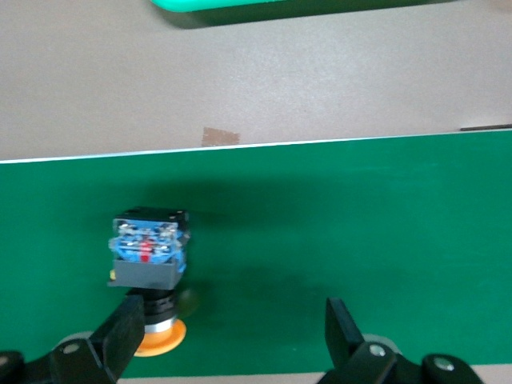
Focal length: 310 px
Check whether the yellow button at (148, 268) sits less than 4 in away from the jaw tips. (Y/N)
Y
